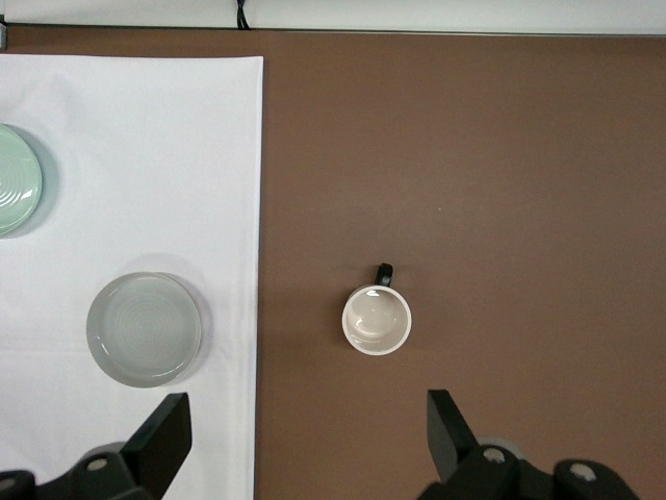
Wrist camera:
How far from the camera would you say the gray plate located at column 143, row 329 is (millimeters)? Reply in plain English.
The distance from the camera to the gray plate located at column 143, row 329 is 641 millimeters.
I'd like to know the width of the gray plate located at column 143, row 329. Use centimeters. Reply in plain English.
The true width of the gray plate located at column 143, row 329 is 18.4 centimeters.
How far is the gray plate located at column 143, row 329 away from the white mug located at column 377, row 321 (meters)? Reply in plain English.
The estimated distance from the white mug located at column 377, row 321 to the gray plate located at column 143, row 329 is 0.374 meters.
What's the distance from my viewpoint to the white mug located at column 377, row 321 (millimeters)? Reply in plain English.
The white mug located at column 377, row 321 has a depth from the camera of 632 millimeters.
